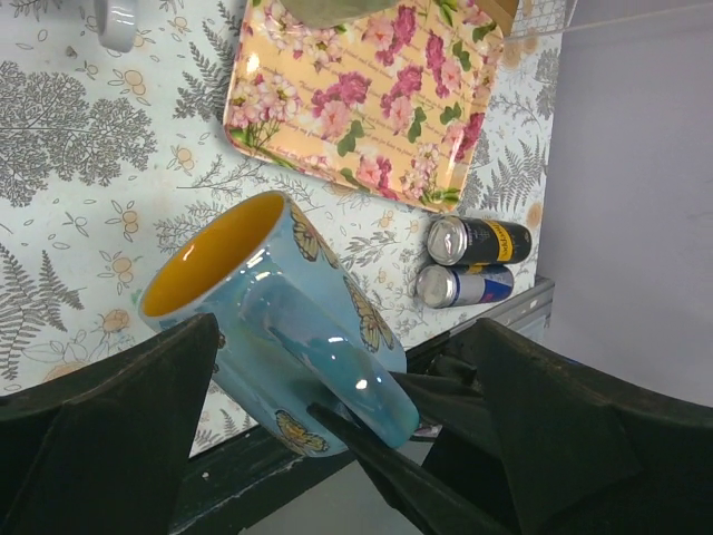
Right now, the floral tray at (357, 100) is 309mm from the gripper tips.
